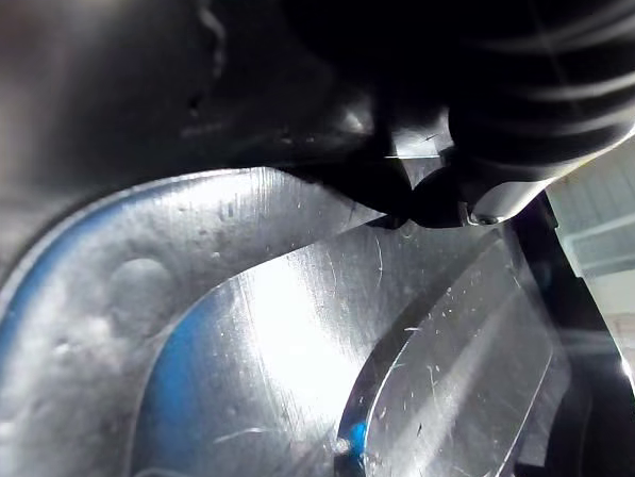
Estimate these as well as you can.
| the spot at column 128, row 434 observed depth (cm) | 10.6 |
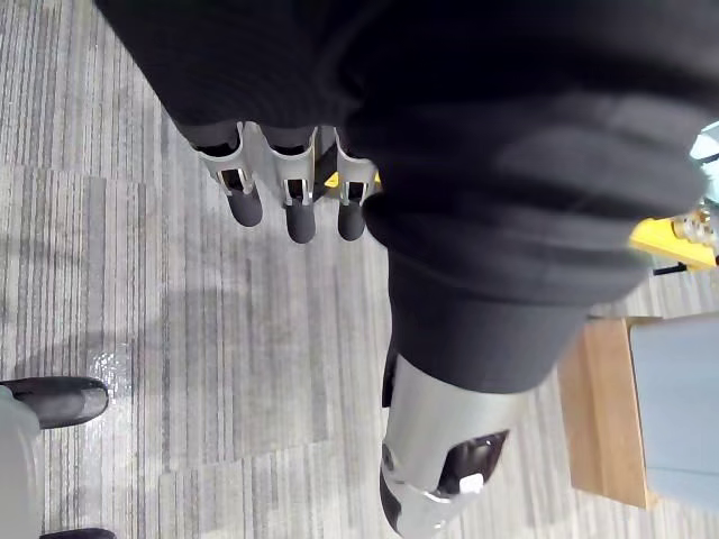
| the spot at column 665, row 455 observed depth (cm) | 95.0 |
